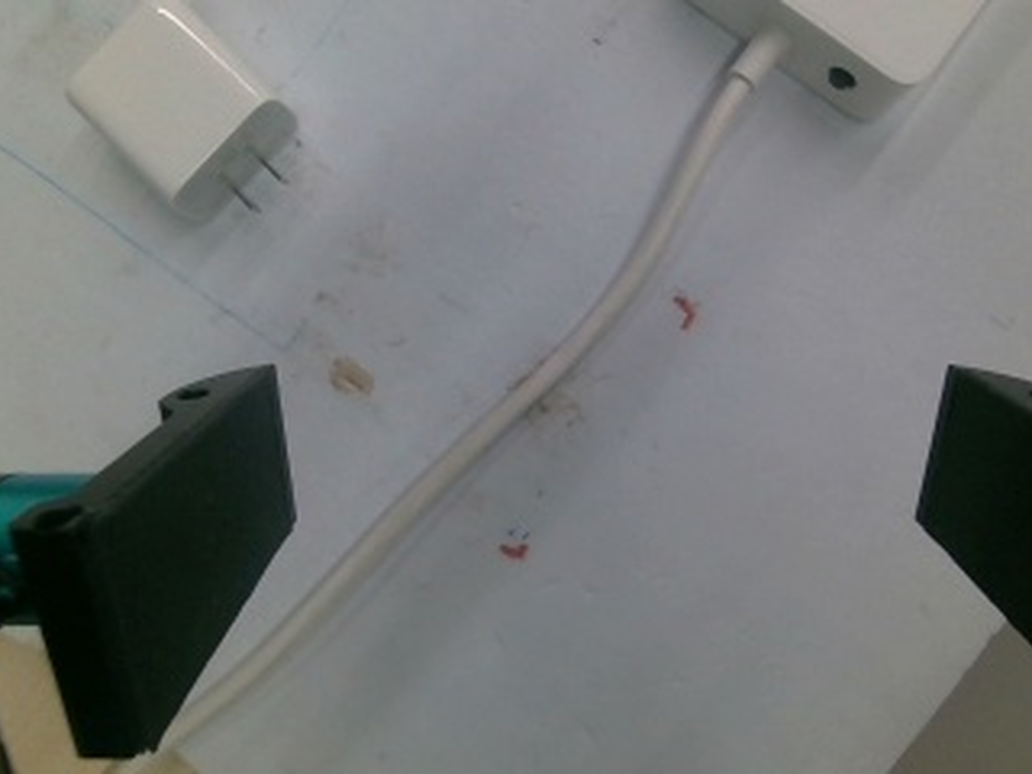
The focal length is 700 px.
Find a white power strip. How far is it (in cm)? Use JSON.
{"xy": [872, 43], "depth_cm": 19.8}
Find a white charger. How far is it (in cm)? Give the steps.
Position in the image: (162, 88)
Edges: (137, 169), (239, 66)
Size in the image = sqrt((239 - 137)^2 + (169 - 66)^2) = 145 px
True size ≈ 4.4 cm
Depth = focal length * true size / size in the image = 700 * 4.4 / 145 = 21.2 cm
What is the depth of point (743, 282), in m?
0.229
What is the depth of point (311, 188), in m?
0.234
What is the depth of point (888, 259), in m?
0.227
